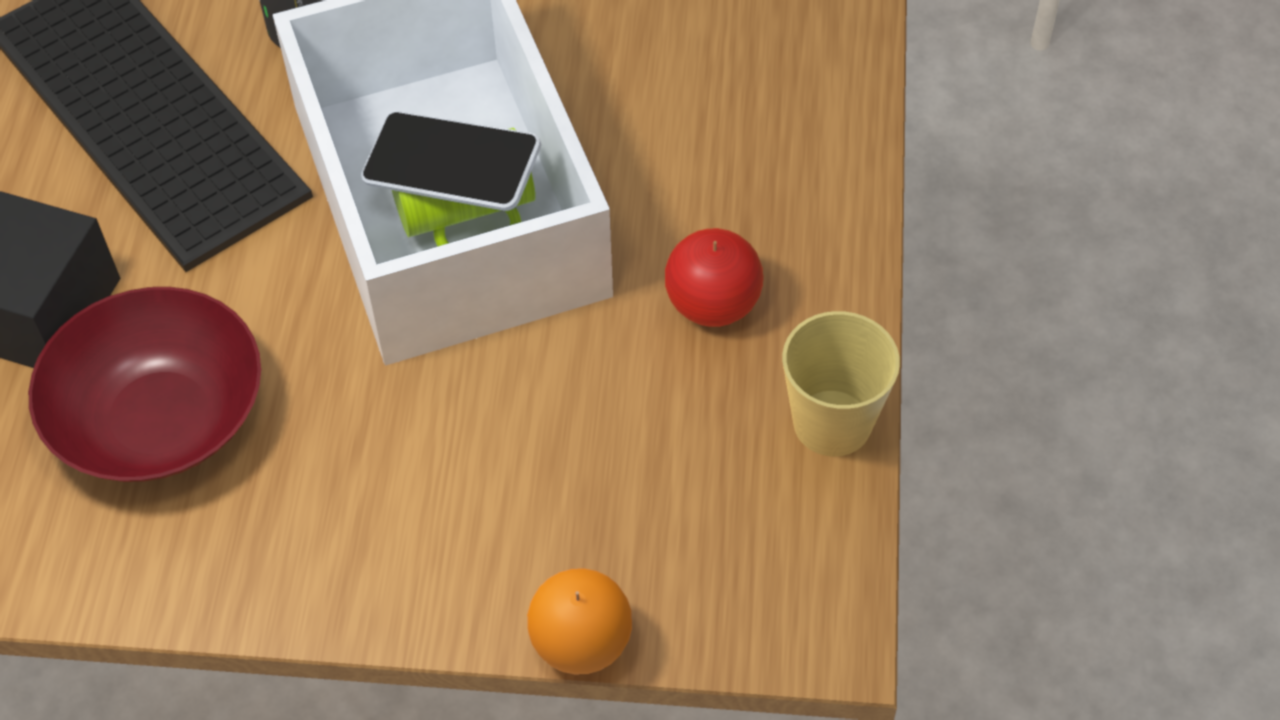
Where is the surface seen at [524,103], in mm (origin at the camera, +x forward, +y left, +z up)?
(1702, 102, 226)

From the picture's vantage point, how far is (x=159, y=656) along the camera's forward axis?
1.462m

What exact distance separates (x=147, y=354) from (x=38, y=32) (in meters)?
0.386

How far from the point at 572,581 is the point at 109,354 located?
45.7 cm

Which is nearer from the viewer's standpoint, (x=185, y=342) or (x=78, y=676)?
(x=185, y=342)

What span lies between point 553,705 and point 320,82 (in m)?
0.910

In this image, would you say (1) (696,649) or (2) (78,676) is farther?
(2) (78,676)

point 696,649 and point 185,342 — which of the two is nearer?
point 696,649

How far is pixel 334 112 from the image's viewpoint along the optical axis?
1.745 metres

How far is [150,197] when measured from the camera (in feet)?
5.495

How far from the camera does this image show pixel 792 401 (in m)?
1.500

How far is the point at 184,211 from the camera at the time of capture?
5.474ft

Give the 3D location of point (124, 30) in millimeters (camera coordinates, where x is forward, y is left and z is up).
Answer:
(1785, 477, 305)

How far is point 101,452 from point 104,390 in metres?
0.062

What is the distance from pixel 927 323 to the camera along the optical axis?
8.599 ft

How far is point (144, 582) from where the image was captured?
148.7cm

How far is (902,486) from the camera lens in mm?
2480
